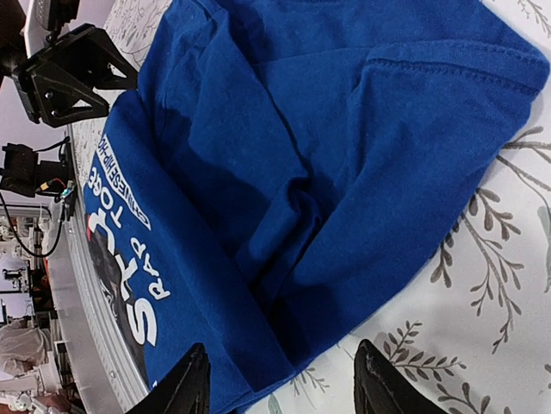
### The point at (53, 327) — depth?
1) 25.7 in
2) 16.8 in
1

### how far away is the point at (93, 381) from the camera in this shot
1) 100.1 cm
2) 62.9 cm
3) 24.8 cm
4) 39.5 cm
4

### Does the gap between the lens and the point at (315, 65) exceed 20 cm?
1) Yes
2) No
2

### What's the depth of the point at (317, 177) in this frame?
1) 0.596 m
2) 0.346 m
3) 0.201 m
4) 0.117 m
4

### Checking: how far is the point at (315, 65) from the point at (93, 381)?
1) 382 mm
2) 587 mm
2

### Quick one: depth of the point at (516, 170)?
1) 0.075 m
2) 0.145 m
1

